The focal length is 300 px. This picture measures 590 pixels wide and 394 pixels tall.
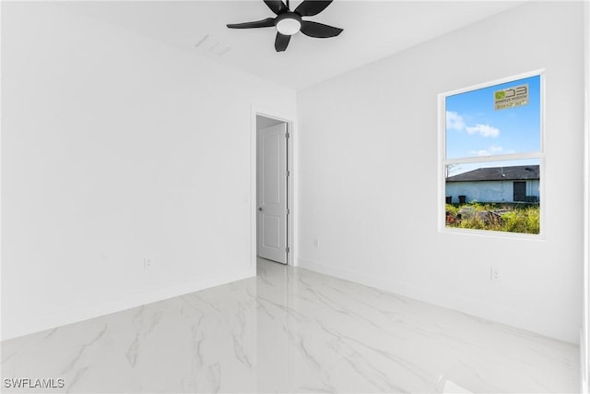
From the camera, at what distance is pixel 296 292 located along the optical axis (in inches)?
140

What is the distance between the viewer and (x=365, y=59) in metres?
3.67

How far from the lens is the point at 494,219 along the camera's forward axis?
292 cm

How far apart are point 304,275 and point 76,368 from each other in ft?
9.06

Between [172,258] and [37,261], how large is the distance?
3.86 ft

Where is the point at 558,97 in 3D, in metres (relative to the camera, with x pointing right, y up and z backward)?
(2.09, 0.79, -2.41)

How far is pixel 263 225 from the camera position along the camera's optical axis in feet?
17.4

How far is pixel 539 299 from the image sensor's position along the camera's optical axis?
2.53 m

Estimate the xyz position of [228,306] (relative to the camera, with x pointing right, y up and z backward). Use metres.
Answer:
(-0.68, -1.11, -3.09)

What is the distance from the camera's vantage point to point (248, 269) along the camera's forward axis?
4133mm

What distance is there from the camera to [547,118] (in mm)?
2480

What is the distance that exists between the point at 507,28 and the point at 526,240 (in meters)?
1.86

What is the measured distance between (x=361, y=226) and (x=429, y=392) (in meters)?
2.23

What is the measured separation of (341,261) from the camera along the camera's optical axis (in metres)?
4.12

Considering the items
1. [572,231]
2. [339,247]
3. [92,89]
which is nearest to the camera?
[572,231]

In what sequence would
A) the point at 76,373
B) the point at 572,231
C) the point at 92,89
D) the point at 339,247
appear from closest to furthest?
the point at 76,373, the point at 572,231, the point at 92,89, the point at 339,247

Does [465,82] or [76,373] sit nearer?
[76,373]

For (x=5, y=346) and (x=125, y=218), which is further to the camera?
(x=125, y=218)

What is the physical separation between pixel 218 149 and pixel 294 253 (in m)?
2.01

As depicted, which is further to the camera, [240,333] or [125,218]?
[125,218]

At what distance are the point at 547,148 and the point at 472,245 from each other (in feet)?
3.40

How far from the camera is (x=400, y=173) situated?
3477 mm

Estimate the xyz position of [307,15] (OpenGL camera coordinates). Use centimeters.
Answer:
(10, 145, -242)
